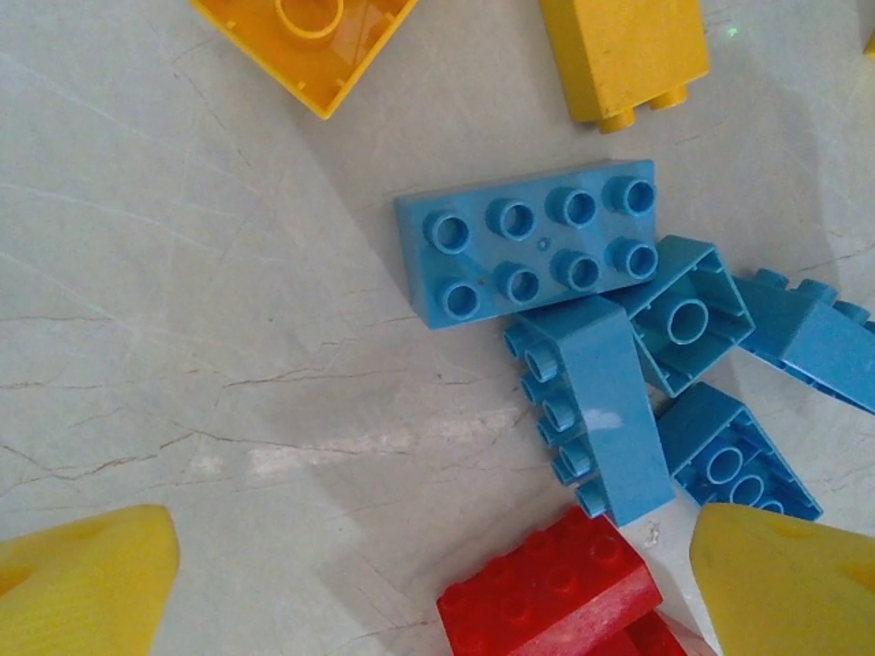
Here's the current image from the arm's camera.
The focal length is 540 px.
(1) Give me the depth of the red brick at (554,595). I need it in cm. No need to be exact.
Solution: Its depth is about 16 cm.
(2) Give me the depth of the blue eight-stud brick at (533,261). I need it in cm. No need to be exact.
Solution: Its depth is about 13 cm.
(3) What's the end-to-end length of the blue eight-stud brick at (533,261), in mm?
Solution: Somewhere around 65 mm.
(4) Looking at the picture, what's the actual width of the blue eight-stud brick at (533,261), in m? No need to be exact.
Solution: 0.03 m
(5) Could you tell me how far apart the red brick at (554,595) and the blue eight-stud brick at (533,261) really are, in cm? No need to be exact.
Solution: They're about 10 cm apart.
